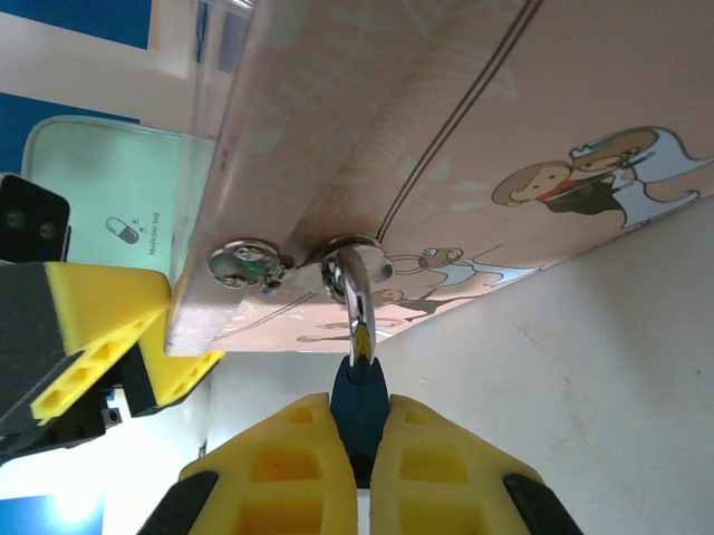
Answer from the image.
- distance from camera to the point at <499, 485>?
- 6.1 centimeters.
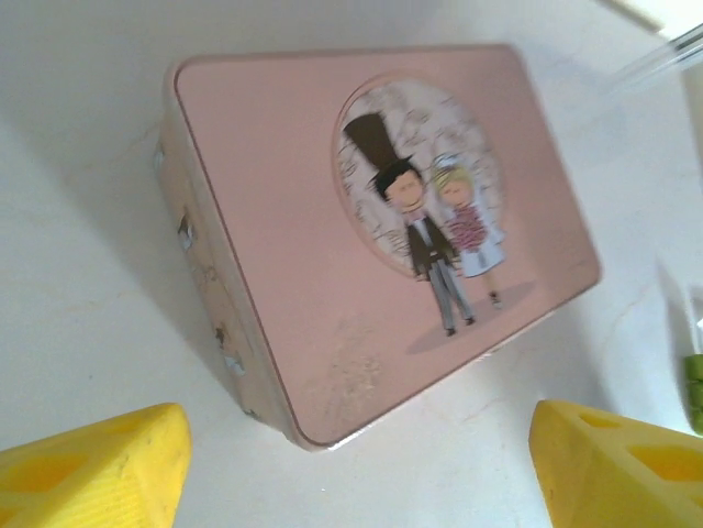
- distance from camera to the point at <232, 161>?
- 18.4 centimeters.
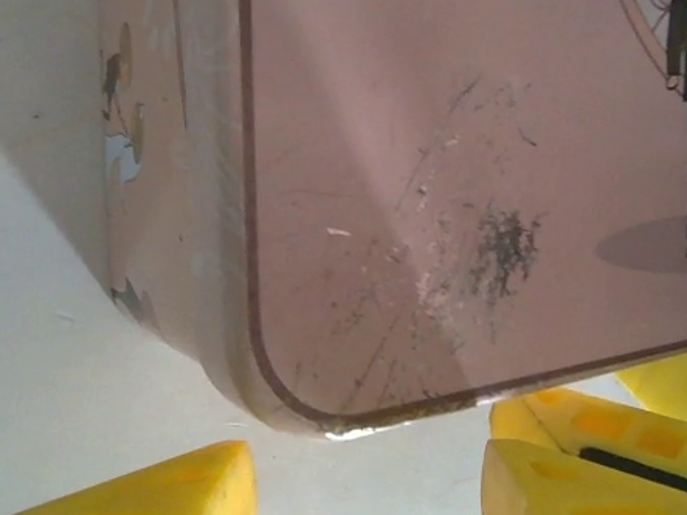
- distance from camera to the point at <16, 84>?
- 13.2 centimeters.
